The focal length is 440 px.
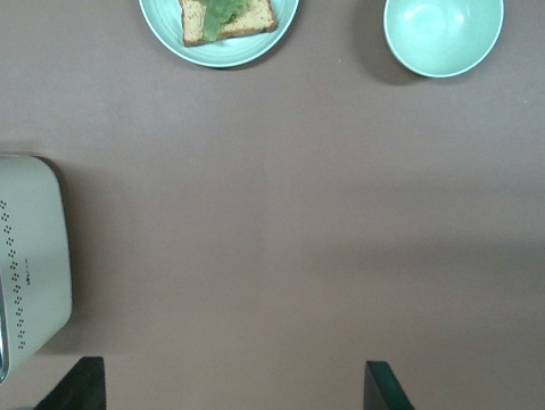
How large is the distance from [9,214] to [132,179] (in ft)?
0.544

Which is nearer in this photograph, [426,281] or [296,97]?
[296,97]

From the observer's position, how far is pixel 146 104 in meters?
0.578

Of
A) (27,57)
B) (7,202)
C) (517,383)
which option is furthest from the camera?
(517,383)

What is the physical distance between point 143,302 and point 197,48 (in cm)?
35.3

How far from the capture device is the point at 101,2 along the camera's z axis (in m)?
0.558

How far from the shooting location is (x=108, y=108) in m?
0.579

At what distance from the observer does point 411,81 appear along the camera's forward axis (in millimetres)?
574

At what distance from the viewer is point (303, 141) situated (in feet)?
1.922

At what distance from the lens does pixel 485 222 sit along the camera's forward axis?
60.2cm

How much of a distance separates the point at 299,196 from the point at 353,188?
2.85 inches

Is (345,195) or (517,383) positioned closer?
(345,195)

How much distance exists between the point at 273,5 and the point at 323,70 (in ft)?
0.329

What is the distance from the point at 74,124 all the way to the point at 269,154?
0.262m

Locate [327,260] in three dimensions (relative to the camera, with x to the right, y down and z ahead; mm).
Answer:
(75, 76, 611)

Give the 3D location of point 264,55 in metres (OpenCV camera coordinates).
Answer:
(-0.010, -0.191, 0.569)

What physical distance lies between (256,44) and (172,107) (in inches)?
5.30

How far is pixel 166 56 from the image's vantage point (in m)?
0.569

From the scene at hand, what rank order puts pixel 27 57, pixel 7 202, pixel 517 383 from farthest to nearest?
pixel 517 383
pixel 27 57
pixel 7 202

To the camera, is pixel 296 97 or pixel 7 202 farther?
pixel 296 97

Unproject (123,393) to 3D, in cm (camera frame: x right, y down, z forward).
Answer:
(-22.3, 28.2, 64.4)

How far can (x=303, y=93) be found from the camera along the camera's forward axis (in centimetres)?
57.7

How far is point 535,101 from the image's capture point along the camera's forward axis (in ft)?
1.895
